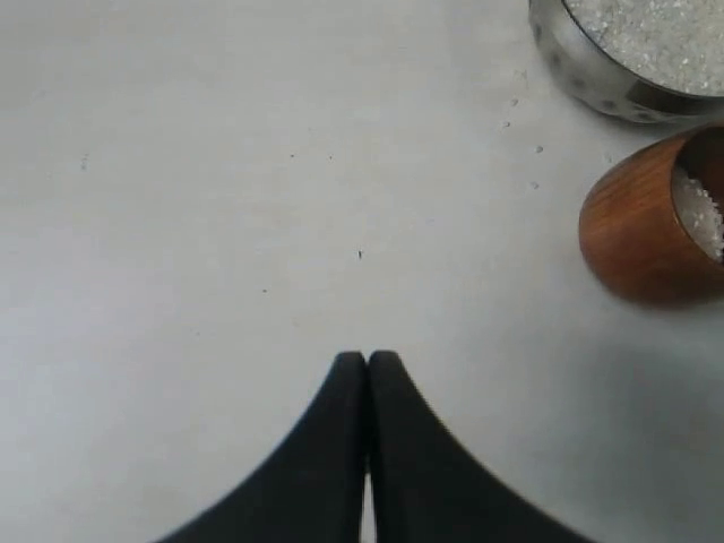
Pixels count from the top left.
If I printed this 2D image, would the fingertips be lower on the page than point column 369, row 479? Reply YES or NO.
NO.
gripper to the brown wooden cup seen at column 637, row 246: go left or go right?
Right.
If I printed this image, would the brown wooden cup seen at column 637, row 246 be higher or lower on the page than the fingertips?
Higher.
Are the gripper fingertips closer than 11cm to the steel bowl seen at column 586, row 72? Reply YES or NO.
NO.
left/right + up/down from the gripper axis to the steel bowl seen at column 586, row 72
Right 10.3cm; up 5.6cm.
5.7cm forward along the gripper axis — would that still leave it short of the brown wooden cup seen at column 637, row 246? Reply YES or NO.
YES.
